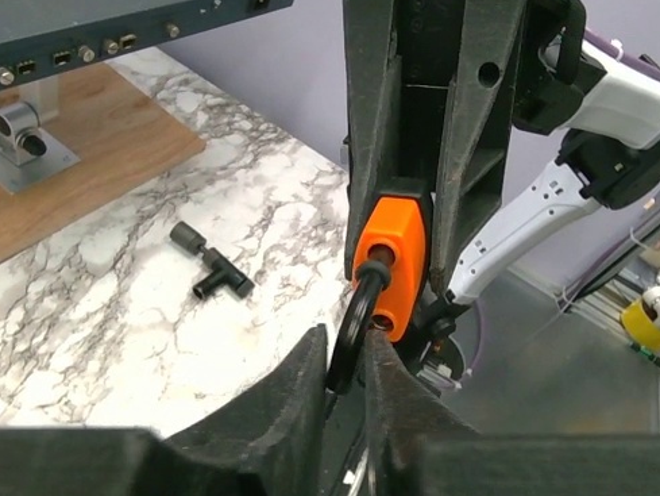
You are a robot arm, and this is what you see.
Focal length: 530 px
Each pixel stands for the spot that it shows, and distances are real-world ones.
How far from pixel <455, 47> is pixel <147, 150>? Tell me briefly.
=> Estimated: 25.8in.
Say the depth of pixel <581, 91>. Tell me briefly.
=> Looks like 12.3in.
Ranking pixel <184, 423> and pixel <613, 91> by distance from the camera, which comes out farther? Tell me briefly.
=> Pixel <184, 423> is further.
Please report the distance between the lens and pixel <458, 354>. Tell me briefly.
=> Roughly 30.1in.
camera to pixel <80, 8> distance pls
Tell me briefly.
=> Pixel <80, 8> sits about 17.5in away.
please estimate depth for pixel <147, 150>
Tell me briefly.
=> Roughly 31.0in from the viewpoint.
